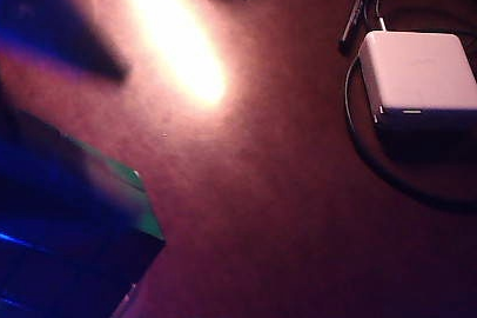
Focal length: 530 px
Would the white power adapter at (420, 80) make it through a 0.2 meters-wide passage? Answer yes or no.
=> yes
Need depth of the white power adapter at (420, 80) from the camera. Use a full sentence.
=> From where the picture was taken, the white power adapter at (420, 80) is about 15.7 inches away.
